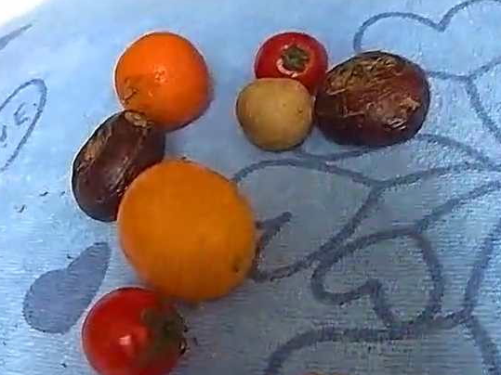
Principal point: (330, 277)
Input: Determine the vector, in millimetres, from the camera's origin to the tangerine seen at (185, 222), with components along x right, y down, z forward.
Output: (-37, -11, 145)
